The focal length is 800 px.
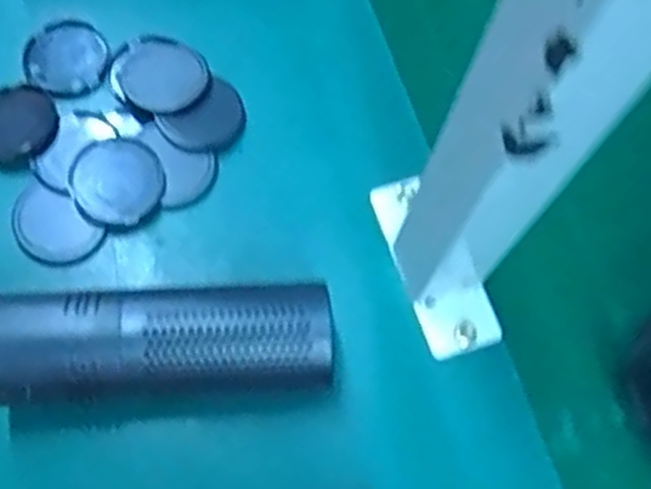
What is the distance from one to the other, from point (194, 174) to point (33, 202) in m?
0.09

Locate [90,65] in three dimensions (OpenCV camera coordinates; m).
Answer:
(-0.140, -0.107, 0.468)

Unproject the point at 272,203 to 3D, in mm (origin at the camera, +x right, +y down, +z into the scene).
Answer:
(-30, -23, 449)

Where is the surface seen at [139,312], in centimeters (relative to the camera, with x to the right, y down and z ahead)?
(-8.7, 3.1, 36.7)

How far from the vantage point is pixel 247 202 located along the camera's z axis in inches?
17.62

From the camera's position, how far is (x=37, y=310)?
14.51 inches

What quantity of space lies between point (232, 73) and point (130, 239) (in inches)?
4.68

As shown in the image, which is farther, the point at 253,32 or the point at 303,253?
the point at 253,32

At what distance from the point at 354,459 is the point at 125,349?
12.7 cm

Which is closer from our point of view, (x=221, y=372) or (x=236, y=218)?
(x=221, y=372)

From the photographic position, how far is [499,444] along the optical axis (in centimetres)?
40.8

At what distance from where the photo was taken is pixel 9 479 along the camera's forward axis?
0.39 meters

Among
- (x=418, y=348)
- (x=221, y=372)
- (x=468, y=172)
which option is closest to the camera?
(x=221, y=372)

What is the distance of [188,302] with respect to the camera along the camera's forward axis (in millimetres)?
372

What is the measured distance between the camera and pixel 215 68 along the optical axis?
1.545 ft

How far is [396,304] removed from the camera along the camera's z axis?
43.1 centimetres

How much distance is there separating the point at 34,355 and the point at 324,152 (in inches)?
7.84

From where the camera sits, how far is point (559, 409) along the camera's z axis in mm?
472

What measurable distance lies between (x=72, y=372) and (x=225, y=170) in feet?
0.49

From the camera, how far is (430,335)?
16.79 inches

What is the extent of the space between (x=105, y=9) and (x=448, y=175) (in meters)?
0.36

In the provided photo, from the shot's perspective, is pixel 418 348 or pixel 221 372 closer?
pixel 221 372

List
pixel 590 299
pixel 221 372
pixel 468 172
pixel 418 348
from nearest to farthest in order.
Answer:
1. pixel 221 372
2. pixel 418 348
3. pixel 590 299
4. pixel 468 172
